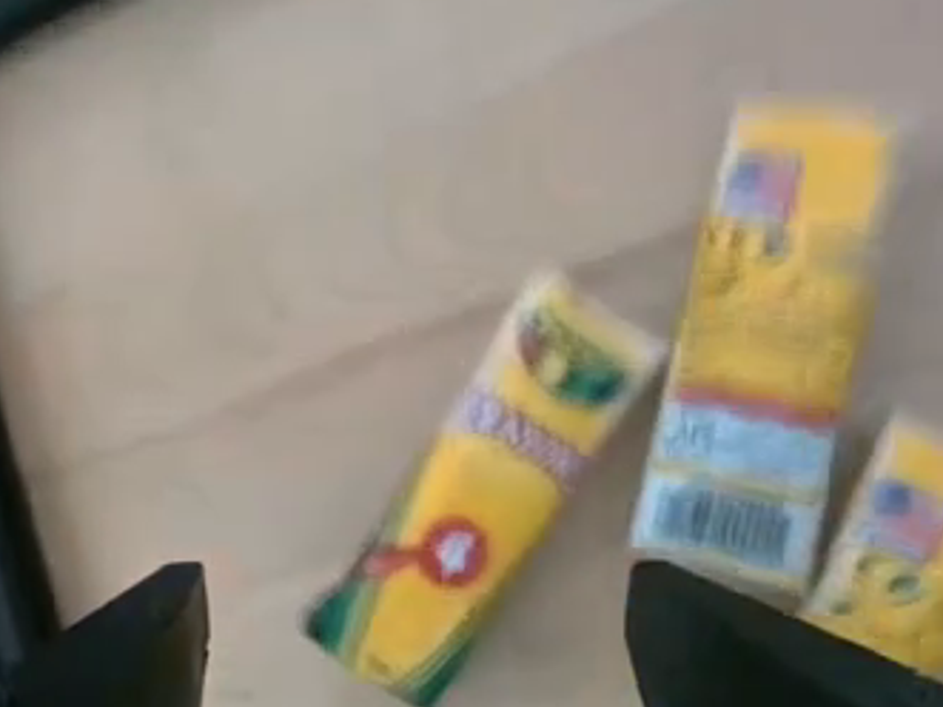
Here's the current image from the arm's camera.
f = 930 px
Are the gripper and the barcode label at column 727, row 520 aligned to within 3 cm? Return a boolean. false
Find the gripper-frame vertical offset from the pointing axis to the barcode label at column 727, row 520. 2.3 cm down.
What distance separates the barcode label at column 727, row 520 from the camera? About 18.1 cm.
